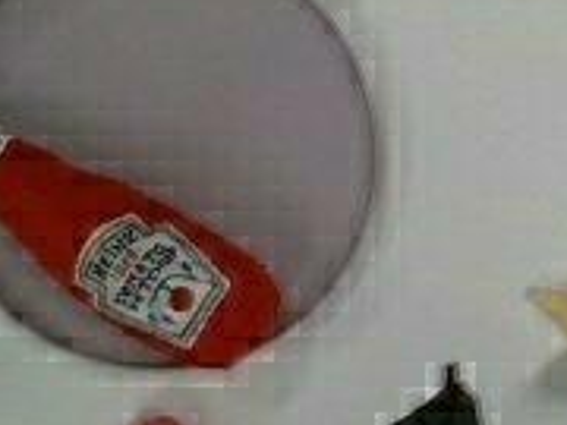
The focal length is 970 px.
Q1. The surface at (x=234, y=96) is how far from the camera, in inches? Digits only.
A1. 23.0

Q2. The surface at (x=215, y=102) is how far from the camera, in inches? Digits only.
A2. 23.1

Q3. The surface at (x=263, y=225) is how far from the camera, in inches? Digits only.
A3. 22.7

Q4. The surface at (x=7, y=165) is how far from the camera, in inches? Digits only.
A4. 21.5

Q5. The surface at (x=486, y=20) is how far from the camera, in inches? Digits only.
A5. 22.7

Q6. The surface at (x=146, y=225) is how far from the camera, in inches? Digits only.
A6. 21.0

